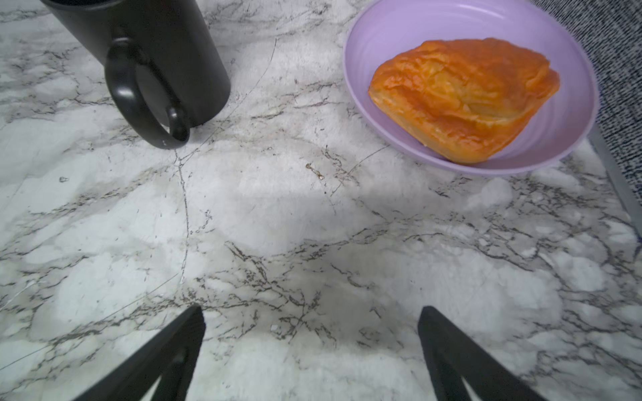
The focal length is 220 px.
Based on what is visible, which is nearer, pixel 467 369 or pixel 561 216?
pixel 467 369

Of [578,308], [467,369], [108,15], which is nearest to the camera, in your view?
[467,369]

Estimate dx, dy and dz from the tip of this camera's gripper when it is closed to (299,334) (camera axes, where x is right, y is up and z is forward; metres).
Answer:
(-0.010, -0.033, 0.050)

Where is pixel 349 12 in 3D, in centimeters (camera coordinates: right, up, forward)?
(4.1, 19.3, 25.4)

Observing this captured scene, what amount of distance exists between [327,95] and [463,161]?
0.413 feet

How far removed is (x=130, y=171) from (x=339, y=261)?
188 millimetres

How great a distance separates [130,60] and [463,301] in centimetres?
24.6

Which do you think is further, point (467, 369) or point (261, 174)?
point (261, 174)

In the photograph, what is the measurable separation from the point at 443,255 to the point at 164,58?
0.23m

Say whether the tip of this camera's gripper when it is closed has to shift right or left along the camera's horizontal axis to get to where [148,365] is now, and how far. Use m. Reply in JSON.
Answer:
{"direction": "left", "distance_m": 0.049}

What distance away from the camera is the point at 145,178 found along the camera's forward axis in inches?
7.43

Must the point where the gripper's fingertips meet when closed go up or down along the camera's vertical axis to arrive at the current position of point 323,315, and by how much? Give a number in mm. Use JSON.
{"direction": "down", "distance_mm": 23}

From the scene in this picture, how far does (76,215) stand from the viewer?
18.0 centimetres

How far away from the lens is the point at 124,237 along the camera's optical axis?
172mm

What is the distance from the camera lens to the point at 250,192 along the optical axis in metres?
0.18

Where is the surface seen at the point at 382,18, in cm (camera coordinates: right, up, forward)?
(6.6, 15.8, 21.5)

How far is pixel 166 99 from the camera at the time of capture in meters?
0.17

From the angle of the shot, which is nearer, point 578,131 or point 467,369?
point 467,369

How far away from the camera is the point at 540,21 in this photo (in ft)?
0.64

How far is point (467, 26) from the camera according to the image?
22.2 cm

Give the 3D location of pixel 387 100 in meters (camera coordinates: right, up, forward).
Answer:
(0.057, 0.068, 0.173)

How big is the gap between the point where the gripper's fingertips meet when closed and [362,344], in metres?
0.07

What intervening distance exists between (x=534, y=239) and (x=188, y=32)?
0.28 m

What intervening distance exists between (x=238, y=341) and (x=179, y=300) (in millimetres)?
49

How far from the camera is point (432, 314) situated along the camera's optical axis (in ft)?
0.29

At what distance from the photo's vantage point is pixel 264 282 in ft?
0.52

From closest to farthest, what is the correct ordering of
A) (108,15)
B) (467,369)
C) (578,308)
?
(467,369) → (108,15) → (578,308)
